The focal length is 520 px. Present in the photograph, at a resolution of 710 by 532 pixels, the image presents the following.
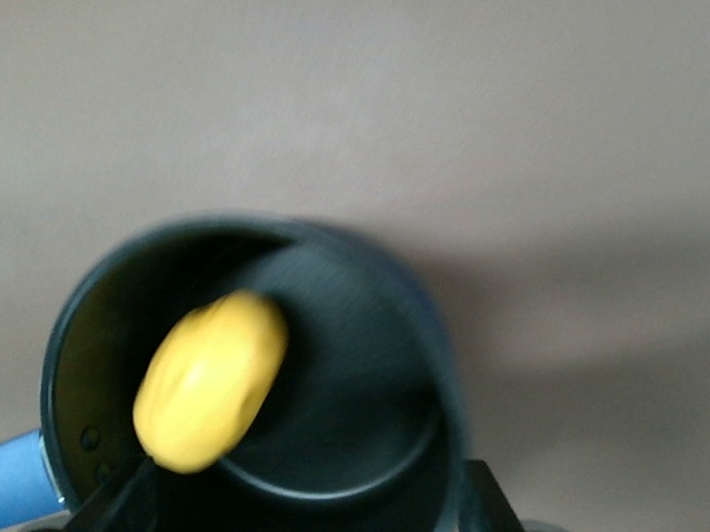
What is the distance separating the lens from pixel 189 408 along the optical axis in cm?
20.2

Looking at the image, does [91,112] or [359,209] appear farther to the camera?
[91,112]

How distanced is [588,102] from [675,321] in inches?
4.16

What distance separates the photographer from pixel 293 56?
253 mm

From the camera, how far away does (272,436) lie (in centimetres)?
24.9

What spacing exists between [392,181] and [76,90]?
7.04 inches

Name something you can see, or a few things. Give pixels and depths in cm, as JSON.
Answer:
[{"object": "pot", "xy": [342, 521], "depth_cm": 23.0}, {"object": "potato", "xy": [210, 380], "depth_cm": 20.2}]

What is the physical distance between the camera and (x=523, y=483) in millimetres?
256

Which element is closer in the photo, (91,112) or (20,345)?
(91,112)

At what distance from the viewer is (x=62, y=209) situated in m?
0.289

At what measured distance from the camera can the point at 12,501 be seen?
0.903 ft

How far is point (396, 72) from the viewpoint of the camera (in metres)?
0.244

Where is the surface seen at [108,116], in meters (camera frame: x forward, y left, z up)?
(0.276, 0.132, 0.080)

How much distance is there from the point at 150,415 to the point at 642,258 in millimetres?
223

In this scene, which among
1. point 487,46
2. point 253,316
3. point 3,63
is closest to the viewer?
point 253,316

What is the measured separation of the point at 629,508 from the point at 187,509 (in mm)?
208

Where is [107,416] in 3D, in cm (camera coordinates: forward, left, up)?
(22.1, 10.8, -6.6)

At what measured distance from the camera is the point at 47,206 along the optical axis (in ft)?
0.953
